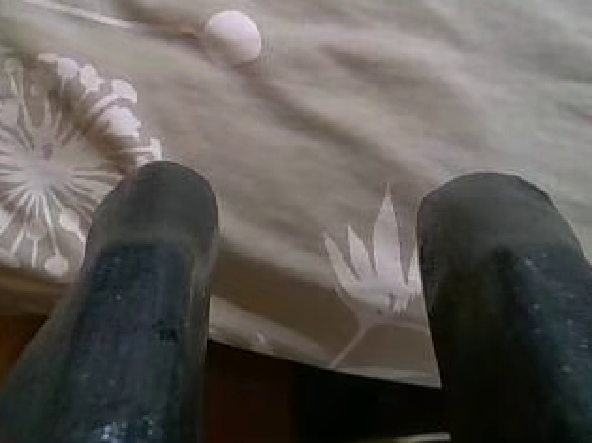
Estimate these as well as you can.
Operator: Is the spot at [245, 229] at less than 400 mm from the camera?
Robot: yes
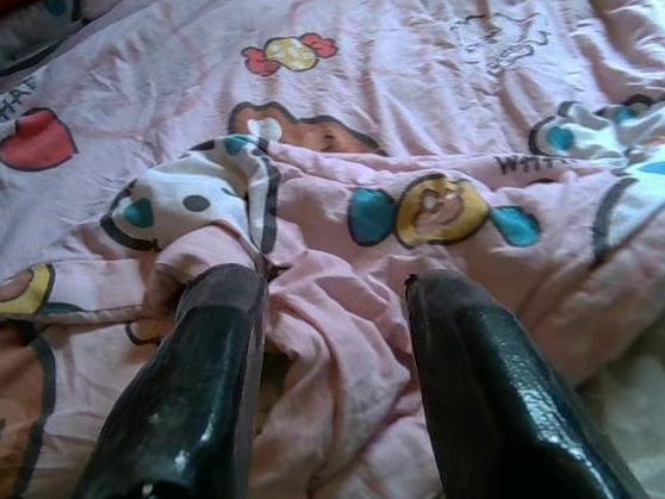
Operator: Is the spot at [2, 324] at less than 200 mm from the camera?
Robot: no
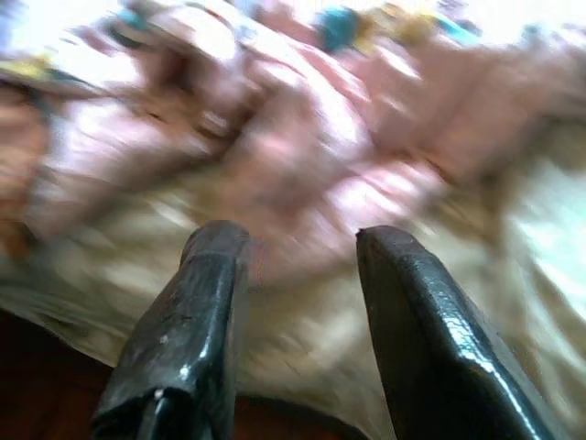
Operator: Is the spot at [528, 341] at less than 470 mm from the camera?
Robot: yes
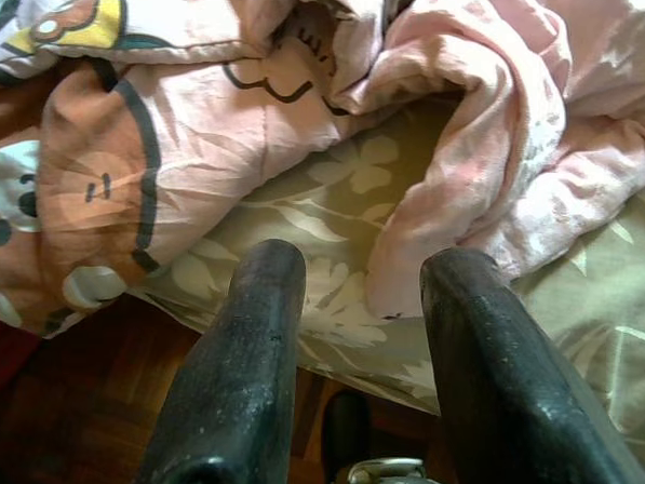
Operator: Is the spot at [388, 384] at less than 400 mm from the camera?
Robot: yes
